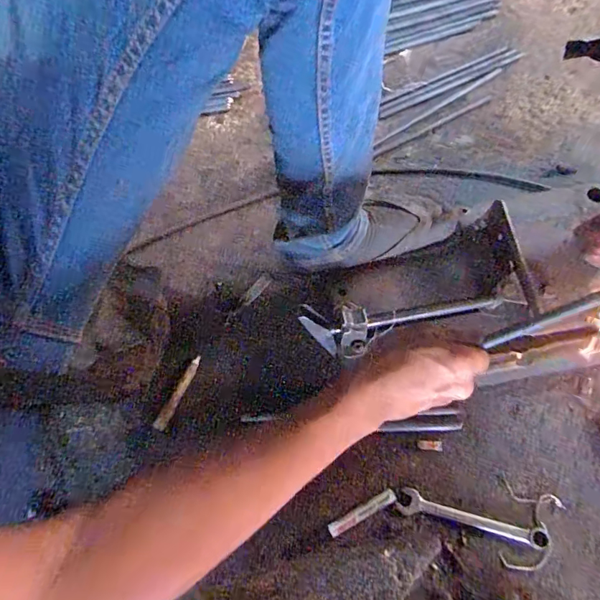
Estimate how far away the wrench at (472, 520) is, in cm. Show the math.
Opposite edges: (398, 501), (549, 541)
Real span across the view ≈ 21.0 cm
Span in the image = √((549 − 398)² + (541 − 501)²) = 156 px
Focal length ≈ 430 px
Distance from the camera = focal length × real span / span in the image = 430 × 21.0 / 156 = 57.9 cm
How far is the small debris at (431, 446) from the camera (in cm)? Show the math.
Opposite edges: (416, 445), (442, 446)
Real span across the view ≈ 3.7 cm
Span in the image = √((442 − 416)² + (446 − 445)²) = 26 px
Distance from the camera = focal length × real span / span in the image = 430 × 3.7 / 26 = 61.2 cm
